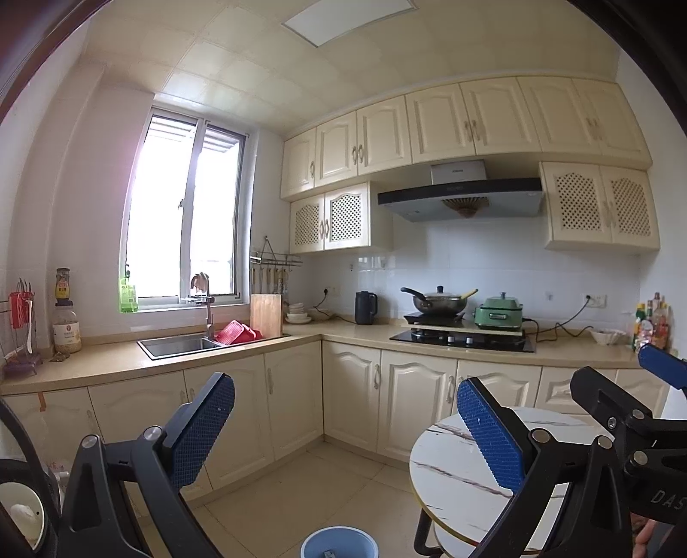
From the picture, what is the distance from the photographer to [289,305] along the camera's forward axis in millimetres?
2133

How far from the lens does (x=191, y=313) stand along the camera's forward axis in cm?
157.6

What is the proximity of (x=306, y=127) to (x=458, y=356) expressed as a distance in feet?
7.07

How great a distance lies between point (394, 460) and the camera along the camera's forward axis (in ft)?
4.81

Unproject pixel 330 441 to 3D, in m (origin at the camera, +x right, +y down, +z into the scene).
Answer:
(-0.100, 0.982, 1.752)

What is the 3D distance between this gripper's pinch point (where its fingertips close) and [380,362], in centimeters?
145.7

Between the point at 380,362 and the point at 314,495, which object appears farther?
the point at 380,362

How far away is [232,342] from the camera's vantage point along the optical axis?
1416 mm

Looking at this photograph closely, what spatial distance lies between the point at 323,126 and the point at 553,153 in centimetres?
174.1

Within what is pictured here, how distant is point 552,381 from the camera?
96.8cm

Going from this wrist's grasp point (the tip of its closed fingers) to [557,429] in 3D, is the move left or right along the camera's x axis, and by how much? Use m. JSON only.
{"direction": "right", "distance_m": 0.439}

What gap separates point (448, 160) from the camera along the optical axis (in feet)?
4.61

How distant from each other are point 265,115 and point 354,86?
80.1 centimetres

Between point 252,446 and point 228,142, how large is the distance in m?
2.34

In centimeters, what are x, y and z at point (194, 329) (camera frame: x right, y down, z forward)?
(-96.1, 18.2, 157.6)

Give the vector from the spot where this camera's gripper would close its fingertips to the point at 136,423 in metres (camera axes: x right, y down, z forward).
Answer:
(-0.852, 0.467, 0.670)

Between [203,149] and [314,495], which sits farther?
[203,149]

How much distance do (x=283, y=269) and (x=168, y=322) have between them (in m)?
1.08

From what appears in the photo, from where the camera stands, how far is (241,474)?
4.091ft

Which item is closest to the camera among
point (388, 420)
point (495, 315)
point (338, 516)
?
point (338, 516)

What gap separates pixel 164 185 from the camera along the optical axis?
155.1 centimetres

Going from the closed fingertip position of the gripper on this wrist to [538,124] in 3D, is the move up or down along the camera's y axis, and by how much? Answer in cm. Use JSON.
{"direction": "up", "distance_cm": 101.7}

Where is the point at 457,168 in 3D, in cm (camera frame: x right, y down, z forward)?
(65.8, -78.0, 139.1)

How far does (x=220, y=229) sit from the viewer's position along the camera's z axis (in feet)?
6.38

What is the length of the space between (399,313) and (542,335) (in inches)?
41.99

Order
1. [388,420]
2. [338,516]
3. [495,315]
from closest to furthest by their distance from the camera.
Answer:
[338,516], [495,315], [388,420]

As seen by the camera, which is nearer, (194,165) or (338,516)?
(338,516)
